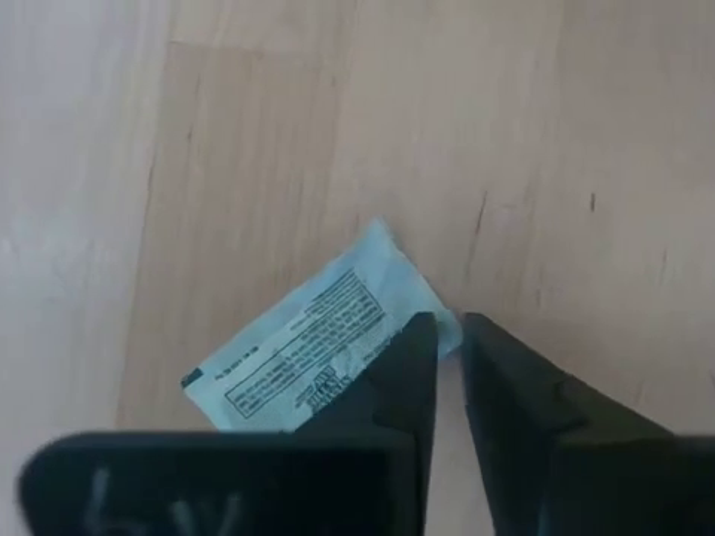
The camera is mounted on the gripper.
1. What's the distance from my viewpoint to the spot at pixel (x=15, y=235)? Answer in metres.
around 0.134 m
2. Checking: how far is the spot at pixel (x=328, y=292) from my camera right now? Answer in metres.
around 0.111 m
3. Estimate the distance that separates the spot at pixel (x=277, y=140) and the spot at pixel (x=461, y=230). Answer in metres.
around 0.048 m
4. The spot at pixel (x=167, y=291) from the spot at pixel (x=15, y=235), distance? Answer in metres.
around 0.046 m
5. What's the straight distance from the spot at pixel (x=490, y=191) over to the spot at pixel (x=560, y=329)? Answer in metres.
around 0.034 m
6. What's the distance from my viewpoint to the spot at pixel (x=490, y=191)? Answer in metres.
around 0.104 m
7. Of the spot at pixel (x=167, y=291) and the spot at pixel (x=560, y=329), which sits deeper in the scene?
the spot at pixel (x=167, y=291)
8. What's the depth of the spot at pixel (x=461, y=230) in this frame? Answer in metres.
around 0.106 m
